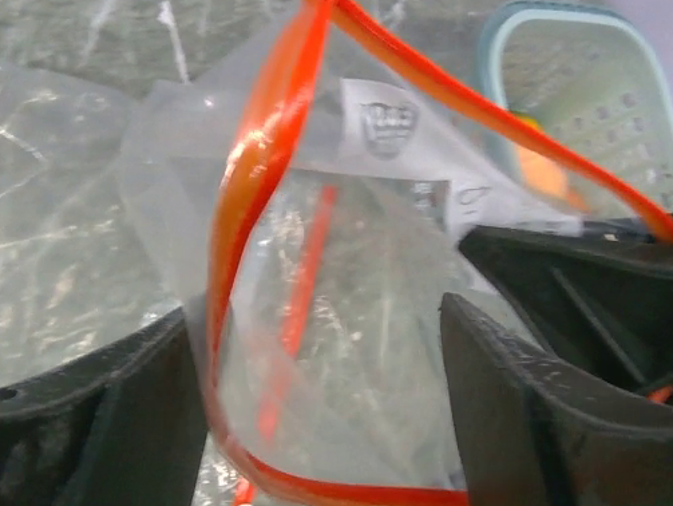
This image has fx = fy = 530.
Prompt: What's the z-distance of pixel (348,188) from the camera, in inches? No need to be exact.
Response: 18 inches.

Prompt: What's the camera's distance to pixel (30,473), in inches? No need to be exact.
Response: 3 inches.

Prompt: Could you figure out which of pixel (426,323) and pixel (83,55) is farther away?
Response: Pixel (426,323).

